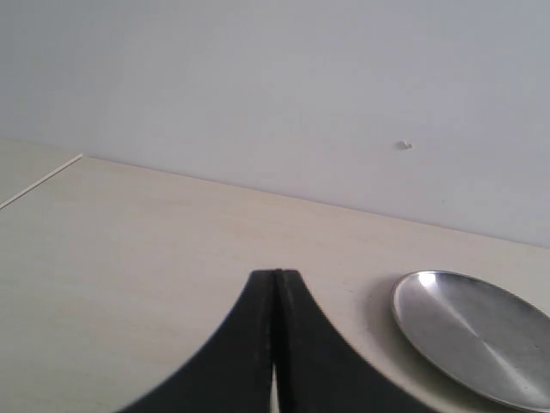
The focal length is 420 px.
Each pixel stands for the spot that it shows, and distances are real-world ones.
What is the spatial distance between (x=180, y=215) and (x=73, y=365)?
27.4 cm

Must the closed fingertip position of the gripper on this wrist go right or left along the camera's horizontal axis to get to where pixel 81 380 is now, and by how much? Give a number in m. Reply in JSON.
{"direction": "left", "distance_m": 0.153}

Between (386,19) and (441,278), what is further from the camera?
(386,19)

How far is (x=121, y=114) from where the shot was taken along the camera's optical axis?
0.69 m

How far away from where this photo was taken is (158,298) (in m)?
0.44

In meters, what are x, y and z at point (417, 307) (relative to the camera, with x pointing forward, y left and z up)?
(0.481, -0.163, -0.136)

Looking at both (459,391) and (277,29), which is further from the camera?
(277,29)

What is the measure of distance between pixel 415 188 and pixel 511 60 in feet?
0.73

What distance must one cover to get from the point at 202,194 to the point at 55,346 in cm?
34.0

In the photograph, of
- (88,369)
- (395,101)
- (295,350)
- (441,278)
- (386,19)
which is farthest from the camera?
(395,101)

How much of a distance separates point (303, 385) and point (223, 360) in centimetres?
1.5

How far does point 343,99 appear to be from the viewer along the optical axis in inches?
24.99

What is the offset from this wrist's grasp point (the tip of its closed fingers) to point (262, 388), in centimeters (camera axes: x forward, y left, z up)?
(-5.5, 0.3, 0.2)

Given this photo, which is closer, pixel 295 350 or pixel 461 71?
pixel 295 350

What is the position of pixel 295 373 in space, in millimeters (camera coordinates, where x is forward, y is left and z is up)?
(69, -4, -30)

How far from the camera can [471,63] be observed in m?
0.59

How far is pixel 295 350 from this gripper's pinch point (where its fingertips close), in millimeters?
43

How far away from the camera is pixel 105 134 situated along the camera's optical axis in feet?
2.32

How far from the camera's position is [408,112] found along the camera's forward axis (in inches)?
24.88

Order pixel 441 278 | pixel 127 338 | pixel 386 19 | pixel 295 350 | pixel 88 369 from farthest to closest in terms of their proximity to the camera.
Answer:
pixel 386 19 → pixel 441 278 → pixel 127 338 → pixel 88 369 → pixel 295 350

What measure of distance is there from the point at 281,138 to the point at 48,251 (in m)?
0.36

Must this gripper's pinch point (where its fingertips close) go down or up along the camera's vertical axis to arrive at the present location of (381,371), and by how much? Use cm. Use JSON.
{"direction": "down", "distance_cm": 13.9}

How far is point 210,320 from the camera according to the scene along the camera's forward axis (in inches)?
16.50

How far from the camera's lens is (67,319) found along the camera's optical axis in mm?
390

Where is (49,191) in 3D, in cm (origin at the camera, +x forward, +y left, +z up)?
(59.7, 31.3, -0.6)

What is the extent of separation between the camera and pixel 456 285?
1.719 feet

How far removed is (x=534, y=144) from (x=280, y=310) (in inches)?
26.30
